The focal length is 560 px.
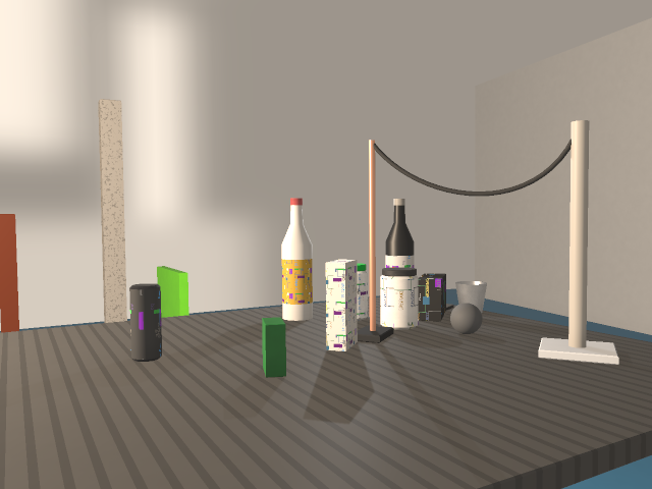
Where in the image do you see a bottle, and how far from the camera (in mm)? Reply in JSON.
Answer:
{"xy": [296, 268], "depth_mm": 1363}

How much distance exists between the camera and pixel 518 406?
0.735 metres

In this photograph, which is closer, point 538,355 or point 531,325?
point 538,355

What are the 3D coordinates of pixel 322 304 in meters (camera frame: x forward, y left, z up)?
(1.630, 0.010, -0.174)

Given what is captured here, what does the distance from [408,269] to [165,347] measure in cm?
54.5

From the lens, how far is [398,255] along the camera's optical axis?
1.468 metres

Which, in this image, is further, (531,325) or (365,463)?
(531,325)

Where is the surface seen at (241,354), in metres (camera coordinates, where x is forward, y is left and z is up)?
(1.036, 0.156, -0.204)

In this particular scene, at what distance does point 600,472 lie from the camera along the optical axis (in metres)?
0.603

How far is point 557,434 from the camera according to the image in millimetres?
641

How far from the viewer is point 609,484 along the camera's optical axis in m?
1.980

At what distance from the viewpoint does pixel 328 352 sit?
1038 mm

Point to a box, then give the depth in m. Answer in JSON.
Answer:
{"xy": [341, 305], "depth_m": 1.044}

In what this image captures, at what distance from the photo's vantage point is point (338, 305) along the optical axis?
1.046m

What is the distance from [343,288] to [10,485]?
2.059ft

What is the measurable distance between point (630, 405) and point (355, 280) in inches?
20.62

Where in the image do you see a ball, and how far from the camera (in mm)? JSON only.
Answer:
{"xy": [466, 318], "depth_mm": 1161}

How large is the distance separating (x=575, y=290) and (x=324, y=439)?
0.591 m

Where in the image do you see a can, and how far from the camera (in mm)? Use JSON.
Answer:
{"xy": [146, 322], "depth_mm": 980}

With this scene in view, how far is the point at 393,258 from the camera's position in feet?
4.833
